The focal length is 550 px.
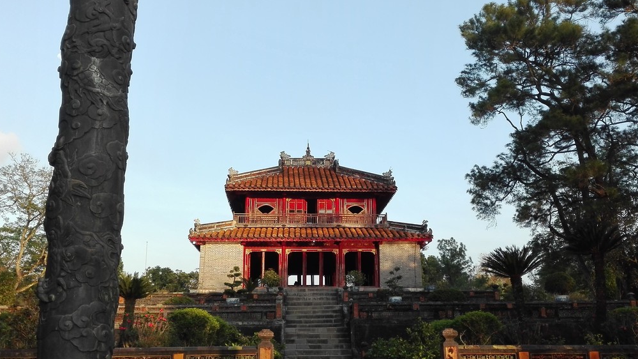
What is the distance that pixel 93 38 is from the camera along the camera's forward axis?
393cm

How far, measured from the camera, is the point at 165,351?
813cm

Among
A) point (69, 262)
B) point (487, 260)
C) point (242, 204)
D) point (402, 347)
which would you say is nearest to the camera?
point (69, 262)

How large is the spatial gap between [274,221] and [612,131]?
15200 mm

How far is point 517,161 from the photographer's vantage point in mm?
20055

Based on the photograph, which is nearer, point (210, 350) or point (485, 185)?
point (210, 350)

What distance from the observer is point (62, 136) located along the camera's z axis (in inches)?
149

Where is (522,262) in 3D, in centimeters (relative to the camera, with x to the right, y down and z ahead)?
(513, 208, 1358)

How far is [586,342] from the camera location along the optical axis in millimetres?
12841

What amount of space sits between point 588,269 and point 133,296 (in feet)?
57.0

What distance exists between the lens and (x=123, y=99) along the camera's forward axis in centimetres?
398

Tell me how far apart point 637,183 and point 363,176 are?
13.6 metres

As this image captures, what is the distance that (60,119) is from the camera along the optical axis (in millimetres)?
3846

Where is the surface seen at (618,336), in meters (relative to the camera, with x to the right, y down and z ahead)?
(6.63, 3.47, 11.82)

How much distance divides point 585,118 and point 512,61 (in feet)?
11.7

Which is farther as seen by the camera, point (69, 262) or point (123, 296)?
point (123, 296)

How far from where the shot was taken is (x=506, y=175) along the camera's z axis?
66.1ft

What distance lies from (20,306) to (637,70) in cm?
1915

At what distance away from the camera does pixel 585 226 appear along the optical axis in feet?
42.9

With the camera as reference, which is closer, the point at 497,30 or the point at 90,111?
the point at 90,111

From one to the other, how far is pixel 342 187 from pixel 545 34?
1208 cm

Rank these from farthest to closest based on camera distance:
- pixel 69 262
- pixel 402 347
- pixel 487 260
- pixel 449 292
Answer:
pixel 449 292
pixel 487 260
pixel 402 347
pixel 69 262

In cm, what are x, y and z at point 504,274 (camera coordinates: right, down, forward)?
(484, 248, 1405)
